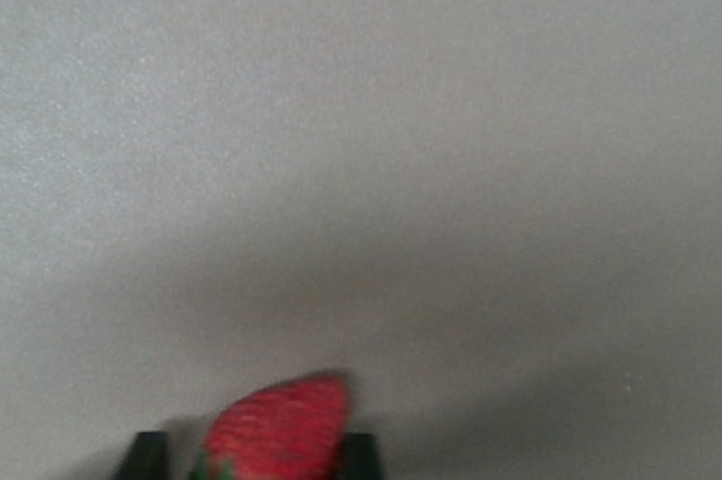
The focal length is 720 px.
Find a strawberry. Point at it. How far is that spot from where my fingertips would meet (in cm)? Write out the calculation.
Where the fingertips would meet: pixel (251, 474), depth ≈ 16.4 cm
Strawberry: pixel (277, 464), depth ≈ 14.1 cm
Ahead = object depth - fingertip depth = 14.1 - 16.4 = -2.3 cm
Right of the fingertips ≈ 0.6 cm
Down from the fingertips ≈ -1.1 cm
Straight-line distance = √(ahead² + right² + down²) = √((-2.3)² + 0.6² + (-1.1)²) = 2.6 cm
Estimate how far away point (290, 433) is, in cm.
14.7
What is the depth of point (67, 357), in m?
0.16
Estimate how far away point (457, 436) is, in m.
0.17
